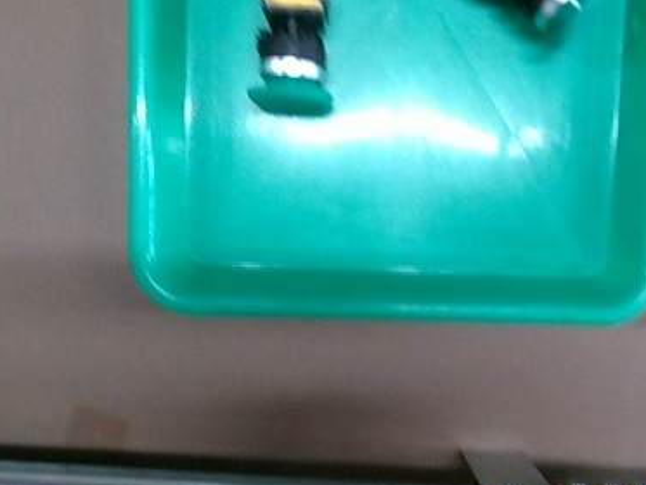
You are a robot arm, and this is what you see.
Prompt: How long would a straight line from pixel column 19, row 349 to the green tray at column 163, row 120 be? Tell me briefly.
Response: About 13.7 cm apart.

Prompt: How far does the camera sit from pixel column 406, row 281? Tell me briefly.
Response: I'd say 32.6 cm.

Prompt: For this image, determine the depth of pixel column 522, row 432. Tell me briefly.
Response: 33.6 cm from the camera.

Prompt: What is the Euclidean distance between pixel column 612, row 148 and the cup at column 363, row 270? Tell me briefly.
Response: I'd need a view that shows the cup, and this one doesn't.

